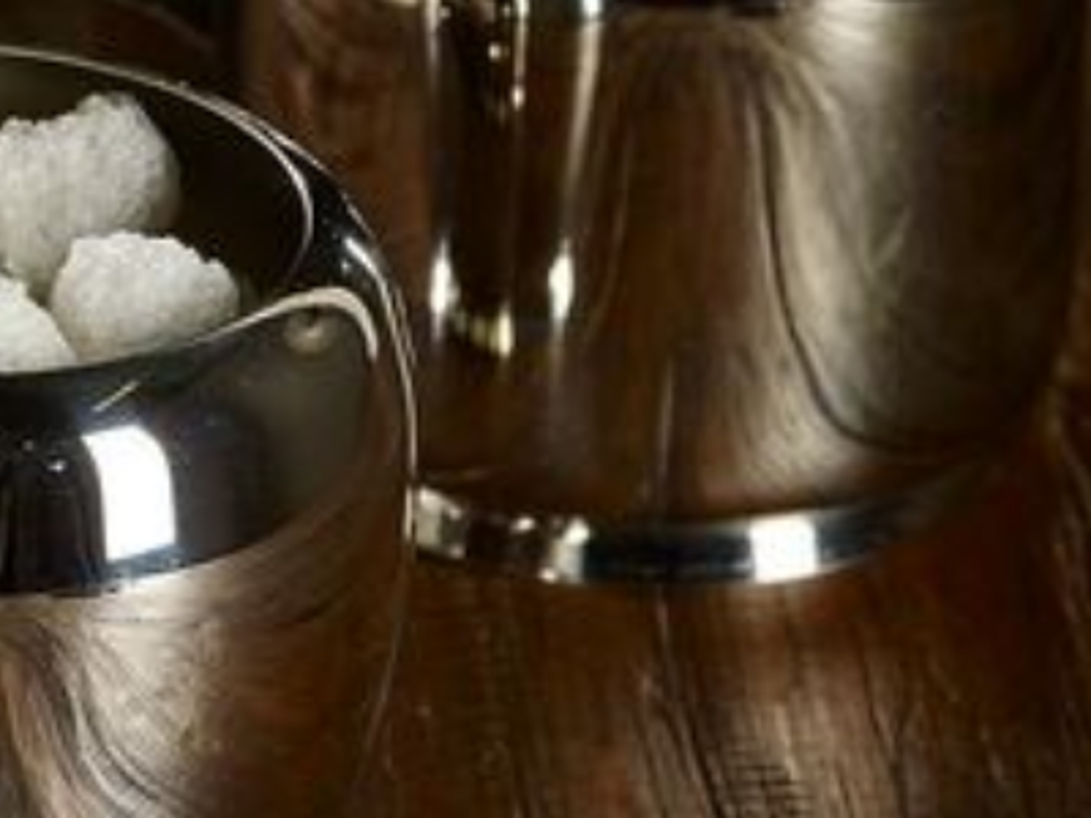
camera to the white sugar cube @ (53, 184) distance pls
Options: 149 centimetres | 39 centimetres | 20 centimetres | 77 centimetres
77 centimetres
At what distance from the camera does the metal jug base @ (677, 543) appear?
Options: 169 centimetres | 21 centimetres | 42 centimetres | 84 centimetres
84 centimetres
